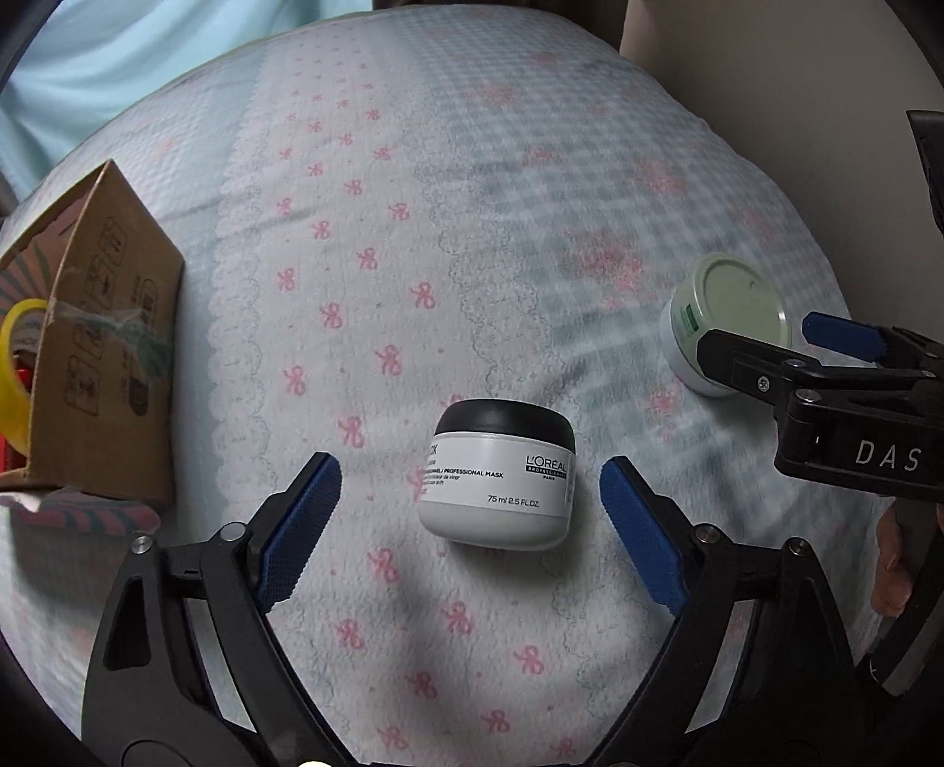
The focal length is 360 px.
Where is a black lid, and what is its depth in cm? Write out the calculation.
Location: (500, 416)
Edge pixels: (444, 413), (572, 430)
Apparent span = sqrt((572 - 444)^2 + (430 - 413)^2) = 129 px
Physical span: about 4.6 cm
Distance from the camera = focal length * physical span / apparent span = 360 * 4.6 / 129 = 12.8 cm
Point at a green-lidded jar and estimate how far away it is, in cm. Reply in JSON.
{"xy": [725, 294], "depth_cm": 14.6}
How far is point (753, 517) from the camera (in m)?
0.135
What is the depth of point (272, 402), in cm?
15.7
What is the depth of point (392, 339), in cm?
17.3
